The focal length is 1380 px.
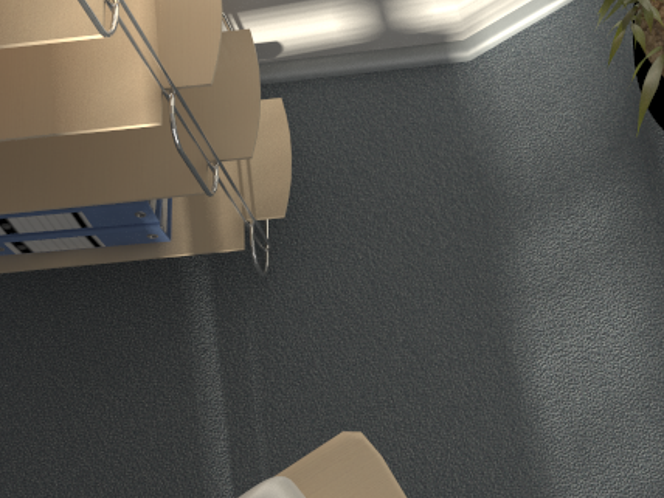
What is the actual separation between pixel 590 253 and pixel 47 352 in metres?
1.00

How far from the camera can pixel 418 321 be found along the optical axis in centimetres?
245

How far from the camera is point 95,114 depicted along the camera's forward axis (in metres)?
1.98

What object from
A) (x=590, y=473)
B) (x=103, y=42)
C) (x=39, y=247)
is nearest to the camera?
(x=103, y=42)

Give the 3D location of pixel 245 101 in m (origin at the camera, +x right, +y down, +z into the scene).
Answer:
(-0.14, -0.24, 2.24)

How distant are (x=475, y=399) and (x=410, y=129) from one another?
21.3 inches

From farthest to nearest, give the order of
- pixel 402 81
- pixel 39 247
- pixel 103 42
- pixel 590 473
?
1. pixel 402 81
2. pixel 39 247
3. pixel 590 473
4. pixel 103 42

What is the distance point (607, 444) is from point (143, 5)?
1.05 m

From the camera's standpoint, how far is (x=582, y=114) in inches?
100

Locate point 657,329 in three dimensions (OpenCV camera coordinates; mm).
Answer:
(568, 141, 2372)

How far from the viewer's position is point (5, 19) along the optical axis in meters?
1.76

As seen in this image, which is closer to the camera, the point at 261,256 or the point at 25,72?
the point at 25,72

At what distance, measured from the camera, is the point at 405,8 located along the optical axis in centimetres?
250

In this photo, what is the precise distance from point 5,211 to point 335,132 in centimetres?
67

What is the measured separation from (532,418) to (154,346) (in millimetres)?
698

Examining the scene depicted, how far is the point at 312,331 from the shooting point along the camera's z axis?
2.48 meters

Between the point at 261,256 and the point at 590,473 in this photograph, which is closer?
the point at 590,473

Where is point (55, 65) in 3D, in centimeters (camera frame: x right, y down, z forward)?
(-40, -26, 202)

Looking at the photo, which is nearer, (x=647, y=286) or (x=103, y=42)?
(x=103, y=42)

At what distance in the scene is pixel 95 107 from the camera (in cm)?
199

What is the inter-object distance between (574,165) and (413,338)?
17.4 inches

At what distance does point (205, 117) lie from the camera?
2237mm

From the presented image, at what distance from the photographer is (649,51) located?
2.23 metres
